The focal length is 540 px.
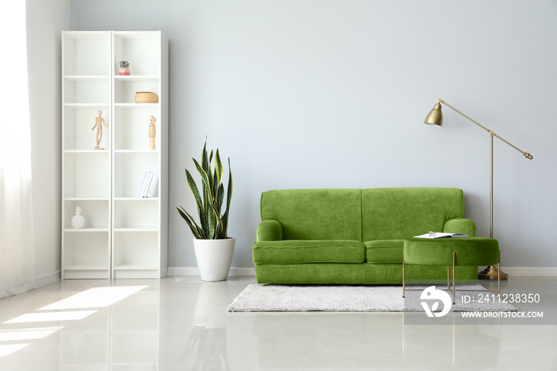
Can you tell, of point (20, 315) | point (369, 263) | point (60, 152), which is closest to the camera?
point (20, 315)

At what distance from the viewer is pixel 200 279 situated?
506 cm

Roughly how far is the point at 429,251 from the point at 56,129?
3.57 metres

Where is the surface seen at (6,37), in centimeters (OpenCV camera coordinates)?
(-214, -116, 421)

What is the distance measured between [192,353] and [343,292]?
1.82 metres

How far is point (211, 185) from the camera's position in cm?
489

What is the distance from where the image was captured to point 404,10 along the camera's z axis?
521 cm

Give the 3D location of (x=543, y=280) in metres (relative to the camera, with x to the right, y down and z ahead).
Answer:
(2.35, 0.85, 4.77)

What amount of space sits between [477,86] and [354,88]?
1.18m

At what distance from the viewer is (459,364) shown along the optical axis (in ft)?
7.59

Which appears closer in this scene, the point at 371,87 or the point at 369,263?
the point at 369,263

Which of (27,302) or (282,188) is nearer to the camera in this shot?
(27,302)

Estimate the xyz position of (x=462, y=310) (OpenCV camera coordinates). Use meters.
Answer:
(1.17, 0.80, 3.40)

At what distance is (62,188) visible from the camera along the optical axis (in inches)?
200

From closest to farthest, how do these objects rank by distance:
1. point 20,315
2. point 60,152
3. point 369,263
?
point 20,315 → point 369,263 → point 60,152

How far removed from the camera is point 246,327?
9.89 feet

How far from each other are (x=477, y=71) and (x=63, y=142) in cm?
402

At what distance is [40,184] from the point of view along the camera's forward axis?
4746 millimetres

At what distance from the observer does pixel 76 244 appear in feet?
17.5

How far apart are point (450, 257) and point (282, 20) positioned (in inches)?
115

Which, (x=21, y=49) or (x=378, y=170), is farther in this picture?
(x=378, y=170)

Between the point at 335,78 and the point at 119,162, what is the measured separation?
2.26 metres

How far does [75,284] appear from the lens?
15.6ft
